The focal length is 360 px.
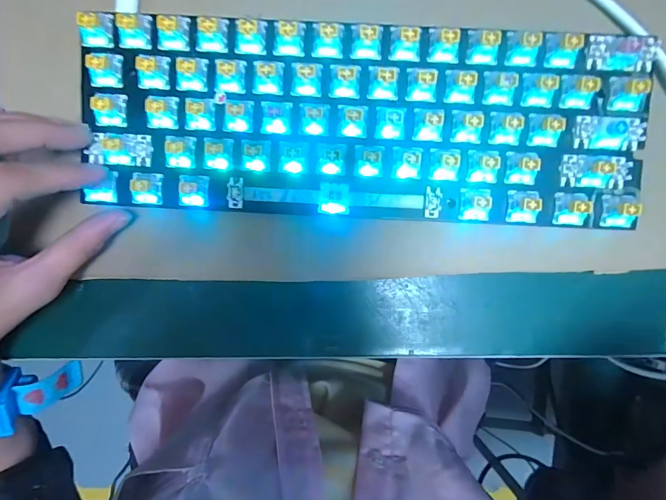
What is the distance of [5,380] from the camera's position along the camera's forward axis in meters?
0.19

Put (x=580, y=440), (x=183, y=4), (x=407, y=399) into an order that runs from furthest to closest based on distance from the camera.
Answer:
(x=580, y=440) → (x=407, y=399) → (x=183, y=4)

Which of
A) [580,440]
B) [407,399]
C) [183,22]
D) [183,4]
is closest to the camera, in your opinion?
[183,22]

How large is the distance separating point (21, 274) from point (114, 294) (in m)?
0.05

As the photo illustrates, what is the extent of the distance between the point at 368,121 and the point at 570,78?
10.0 centimetres

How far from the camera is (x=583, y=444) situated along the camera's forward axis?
49.3 centimetres

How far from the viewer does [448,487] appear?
229 mm

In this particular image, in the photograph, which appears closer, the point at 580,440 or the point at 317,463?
the point at 317,463

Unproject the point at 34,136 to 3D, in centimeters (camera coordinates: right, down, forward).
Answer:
(-12.8, -4.9, 14.6)

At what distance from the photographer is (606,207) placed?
18.8 centimetres

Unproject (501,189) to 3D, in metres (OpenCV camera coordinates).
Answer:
(0.085, -0.031, 0.188)

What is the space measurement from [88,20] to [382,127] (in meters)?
0.15

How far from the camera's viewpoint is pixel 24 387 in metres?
0.19

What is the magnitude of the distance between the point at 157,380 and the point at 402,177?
311mm

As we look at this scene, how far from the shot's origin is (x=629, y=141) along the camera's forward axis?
0.19m

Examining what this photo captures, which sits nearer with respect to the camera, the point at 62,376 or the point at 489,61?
the point at 489,61

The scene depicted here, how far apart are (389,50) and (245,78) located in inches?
2.87

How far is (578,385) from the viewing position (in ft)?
1.69

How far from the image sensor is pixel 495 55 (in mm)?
184

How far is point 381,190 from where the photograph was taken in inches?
7.27

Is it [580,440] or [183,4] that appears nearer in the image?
[183,4]

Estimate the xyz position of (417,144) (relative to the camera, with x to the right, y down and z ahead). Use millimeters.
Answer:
(42, -53, 185)

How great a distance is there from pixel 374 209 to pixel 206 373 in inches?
10.50
